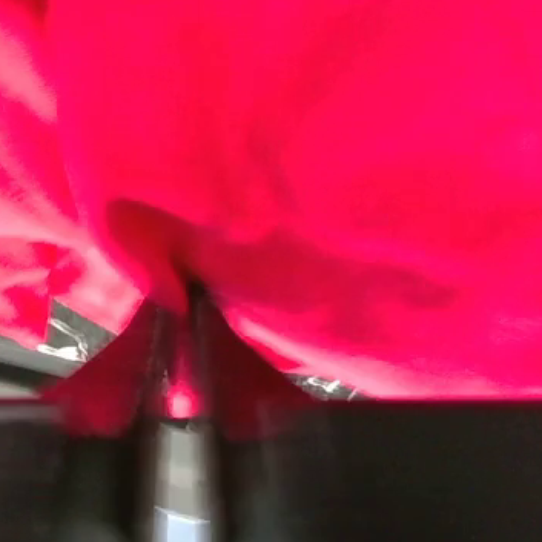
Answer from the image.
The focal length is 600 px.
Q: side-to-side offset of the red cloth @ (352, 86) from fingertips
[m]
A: 0.031 m right or so.
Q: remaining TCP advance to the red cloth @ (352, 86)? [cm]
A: Approx. 0.5 cm.
